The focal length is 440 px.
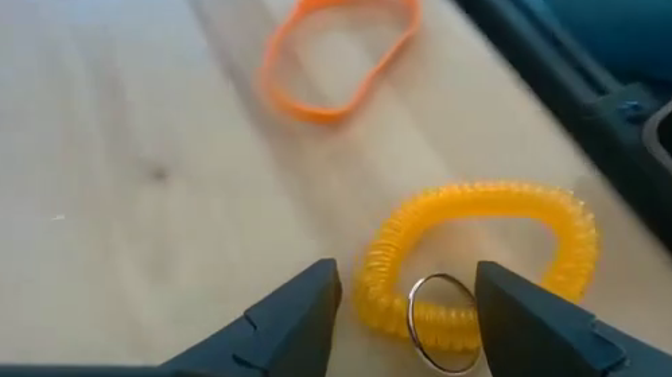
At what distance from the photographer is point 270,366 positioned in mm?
59

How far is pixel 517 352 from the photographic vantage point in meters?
0.079

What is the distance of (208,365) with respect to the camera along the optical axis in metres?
0.057

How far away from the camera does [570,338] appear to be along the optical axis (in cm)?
6.4

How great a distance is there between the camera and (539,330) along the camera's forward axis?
72 mm

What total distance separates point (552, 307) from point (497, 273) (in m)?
0.018

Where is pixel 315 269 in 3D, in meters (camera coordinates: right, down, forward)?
(-0.004, 0.018, 0.099)

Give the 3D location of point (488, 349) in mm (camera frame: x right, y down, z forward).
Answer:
(34, 36, 93)

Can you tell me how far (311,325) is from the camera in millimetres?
78

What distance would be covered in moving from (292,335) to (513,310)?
4.2 cm

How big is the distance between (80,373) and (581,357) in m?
0.062

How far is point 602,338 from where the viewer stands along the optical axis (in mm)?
64

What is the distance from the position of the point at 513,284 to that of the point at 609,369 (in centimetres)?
3.1

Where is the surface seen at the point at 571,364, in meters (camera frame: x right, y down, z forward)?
(0.035, 0.026, 0.062)

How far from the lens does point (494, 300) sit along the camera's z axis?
89 mm

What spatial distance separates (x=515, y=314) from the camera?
8.0 cm
